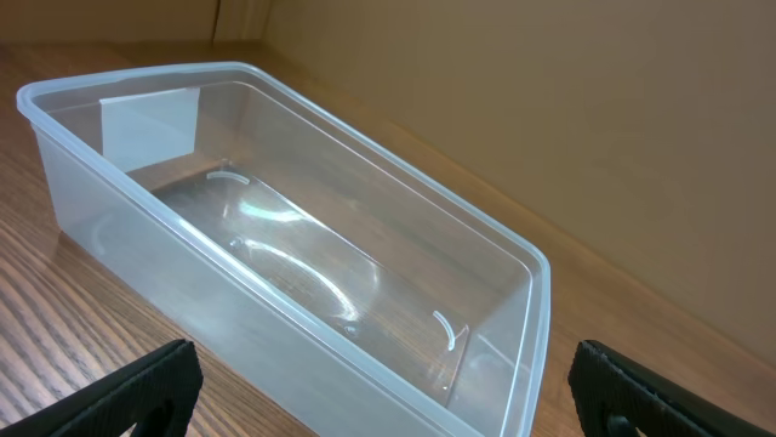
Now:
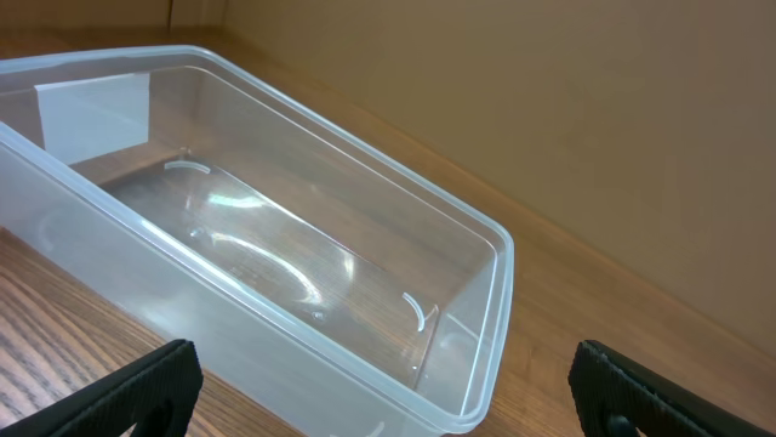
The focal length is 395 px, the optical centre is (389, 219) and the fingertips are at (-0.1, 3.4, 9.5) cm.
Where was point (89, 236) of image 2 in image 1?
[141, 242]
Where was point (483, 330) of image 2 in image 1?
[520, 354]
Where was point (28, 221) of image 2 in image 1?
[84, 226]
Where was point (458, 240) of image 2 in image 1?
[492, 261]
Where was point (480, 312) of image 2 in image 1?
[515, 335]
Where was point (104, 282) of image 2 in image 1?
[151, 288]
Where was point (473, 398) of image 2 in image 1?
[512, 425]
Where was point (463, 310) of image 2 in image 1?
[496, 331]
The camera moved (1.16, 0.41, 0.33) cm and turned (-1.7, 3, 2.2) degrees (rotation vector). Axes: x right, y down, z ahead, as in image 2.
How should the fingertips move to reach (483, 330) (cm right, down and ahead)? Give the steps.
In image 1: (520, 354)
Lens distortion: small
Corrected for the turn = (520, 354) rotated by (1.7, -3, -2.2) degrees = (501, 334)
Shift in x = 501 - 483 = 18 px
Pixels from centre = 501 - 389 = 112 px
Depth = (focal length * move right - pixels from centre * move ahead) / shift = (395 * 1.16 - 112 * 0.33) / 18 = (458.2 - 36.96) / 18 = 421.24 / 18 = 23.4 cm
Right of the camera = (x - centre x) * depth / focal length = (483 - 389) * 23.4 / 395 = 5.6 cm
Down from the camera = (y - centre y) * depth / focal length = (330 - 219) * 23.4 / 395 = 6.6 cm
Offset = (right, down, depth) - fingertips = (5.6, 6.6, 23.4) - (-0.1, 3.4, 9.5) = (5.7, 3.2, 13.9) cm
Between the fingers? no
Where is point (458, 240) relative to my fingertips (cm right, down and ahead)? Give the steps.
In image 1: (492, 261)
Lens distortion: small
Corrected for the turn = (492, 261) rotated by (1.7, -3, -2.2) degrees = (471, 245)
Shift in x = 471 - 458 = 13 px
Pixels from centre = 471 - 389 = 82 px
Depth = (focal length * move right - pixels from centre * move ahead) / shift = (395 * 1.16 - 82 * 0.33) / 13 = (458.2 - 27.06) / 13 = 431.14 / 13 = 33.2 cm
Right of the camera = (x - centre x) * depth / focal length = (458 - 389) * 33.2 / 395 = 5.8 cm
Down from the camera = (y - centre y) * depth / focal length = (240 - 219) * 33.2 / 395 = 1.8 cm
Offset = (right, down, depth) - fingertips = (5.8, 1.8, 33.2) - (-0.1, 3.4, 9.5) = (5.9, -1.6, 23.7) cm
Between the fingers? no
